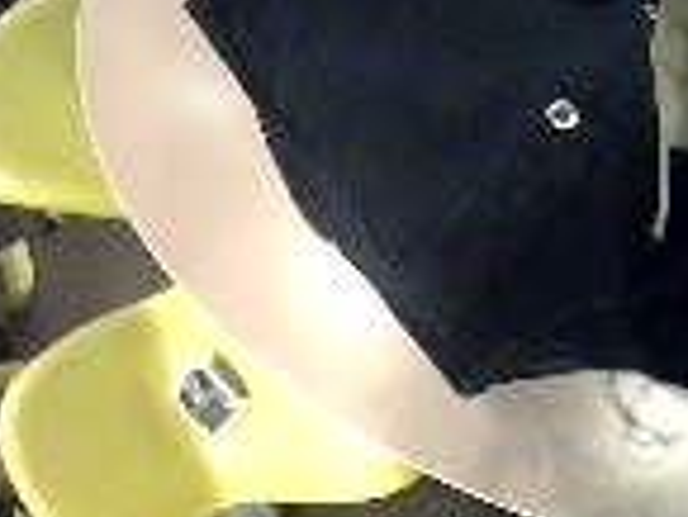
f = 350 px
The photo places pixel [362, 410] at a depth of 18.6 cm.
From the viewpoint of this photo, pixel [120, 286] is 154.3 cm away.
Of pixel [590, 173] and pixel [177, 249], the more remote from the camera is pixel [177, 249].
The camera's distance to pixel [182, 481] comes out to 58.3 cm.
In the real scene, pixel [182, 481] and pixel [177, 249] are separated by 61.2 cm, point to point.
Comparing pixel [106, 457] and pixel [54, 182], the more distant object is pixel [106, 457].
